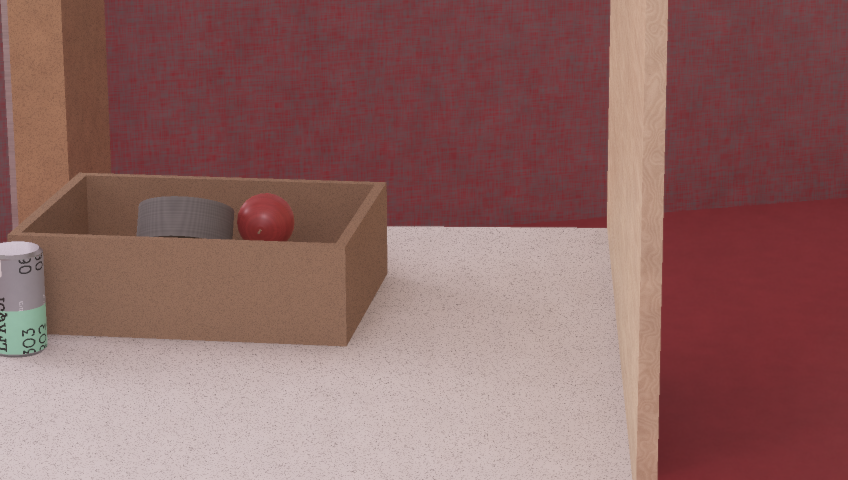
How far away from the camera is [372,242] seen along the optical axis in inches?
116.86

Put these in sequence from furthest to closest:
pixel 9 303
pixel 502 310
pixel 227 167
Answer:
pixel 227 167 > pixel 502 310 > pixel 9 303

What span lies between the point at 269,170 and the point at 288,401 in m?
3.352

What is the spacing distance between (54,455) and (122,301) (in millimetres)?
386

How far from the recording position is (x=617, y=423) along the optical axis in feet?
8.405

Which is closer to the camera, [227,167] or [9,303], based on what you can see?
[9,303]

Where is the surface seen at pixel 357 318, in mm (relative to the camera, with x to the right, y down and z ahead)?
(-79, 93, 2878)

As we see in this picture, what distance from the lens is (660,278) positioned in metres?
2.259

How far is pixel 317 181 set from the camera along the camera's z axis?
10.065ft

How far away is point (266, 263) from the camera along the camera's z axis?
279.6cm

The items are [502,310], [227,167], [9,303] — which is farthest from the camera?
[227,167]

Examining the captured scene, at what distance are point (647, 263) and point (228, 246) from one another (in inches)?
27.30

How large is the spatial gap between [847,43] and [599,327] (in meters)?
3.591

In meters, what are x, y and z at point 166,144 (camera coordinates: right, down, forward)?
(-0.623, -0.231, 5.870)

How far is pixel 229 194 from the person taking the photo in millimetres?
3083

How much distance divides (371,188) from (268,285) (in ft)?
0.982

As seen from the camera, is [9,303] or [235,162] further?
[235,162]

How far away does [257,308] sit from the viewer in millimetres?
2812

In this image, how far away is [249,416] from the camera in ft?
8.492

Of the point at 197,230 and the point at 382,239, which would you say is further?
the point at 382,239

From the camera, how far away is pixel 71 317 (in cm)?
284.9

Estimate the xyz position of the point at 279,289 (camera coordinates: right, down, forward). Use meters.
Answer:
(-0.167, 0.057, 2.802)

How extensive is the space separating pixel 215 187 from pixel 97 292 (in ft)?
0.991
